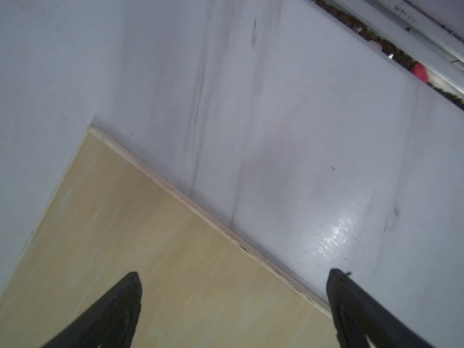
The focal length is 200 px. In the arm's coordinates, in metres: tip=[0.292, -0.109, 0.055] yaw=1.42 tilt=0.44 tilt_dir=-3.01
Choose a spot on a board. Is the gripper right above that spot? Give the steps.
Board: pixel (117, 224)
Where the gripper would land: (240, 246)
Gap right in the image ≈ -0.092 m
Gap up in the image ≈ 0.009 m
Image right, in the arm's axes = (cos(yaw), sin(yaw)) = (cos(1.42), sin(1.42)) = (0.150, 0.989)
Image up, in the arm's axes = (-sin(yaw), cos(yaw)) = (-0.989, 0.150)
Move = gap right × image right + gap up × image up = -0.092 × (0.150, 0.989) + 0.009 × (-0.989, 0.150) = (-0.023, -0.090) m
Goal = tip + move = (0.292, -0.109) + (-0.023, -0.090) = (0.269, -0.199) m
Length of the move = √((-0.023)² + (-0.090)²) = 0.093 m
Lined up (within 0.02 m)? 0.093 ≥ 0.02, so no
